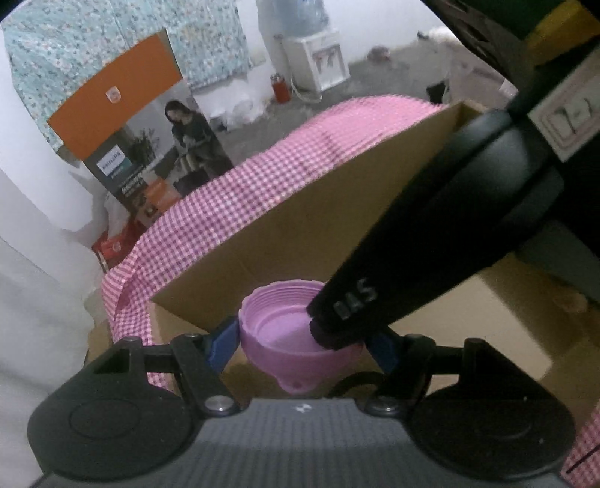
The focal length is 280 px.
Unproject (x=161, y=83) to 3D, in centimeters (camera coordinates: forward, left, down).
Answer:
(69.9, 45.4, -56.0)

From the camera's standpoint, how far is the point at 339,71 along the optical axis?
1422 millimetres

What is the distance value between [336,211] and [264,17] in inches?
64.87

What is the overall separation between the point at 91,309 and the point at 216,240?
46.58 inches

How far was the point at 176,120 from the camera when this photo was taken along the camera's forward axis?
0.823 meters

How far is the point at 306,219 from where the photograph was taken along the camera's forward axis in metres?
0.202

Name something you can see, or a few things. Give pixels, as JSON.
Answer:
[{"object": "lid", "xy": [296, 330]}]

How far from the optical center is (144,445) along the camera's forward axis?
4.1 cm

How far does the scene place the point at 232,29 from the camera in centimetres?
114.0

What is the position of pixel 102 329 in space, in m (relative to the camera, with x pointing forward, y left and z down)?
(0.718, 0.645, 0.237)

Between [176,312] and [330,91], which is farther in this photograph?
[330,91]

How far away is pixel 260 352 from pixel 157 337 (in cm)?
7.6

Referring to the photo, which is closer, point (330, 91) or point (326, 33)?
point (326, 33)

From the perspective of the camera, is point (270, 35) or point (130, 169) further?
point (270, 35)

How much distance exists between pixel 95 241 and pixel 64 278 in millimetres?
252

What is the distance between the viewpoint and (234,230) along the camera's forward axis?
341mm

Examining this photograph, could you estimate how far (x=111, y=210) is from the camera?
1.184 metres

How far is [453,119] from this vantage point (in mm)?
205
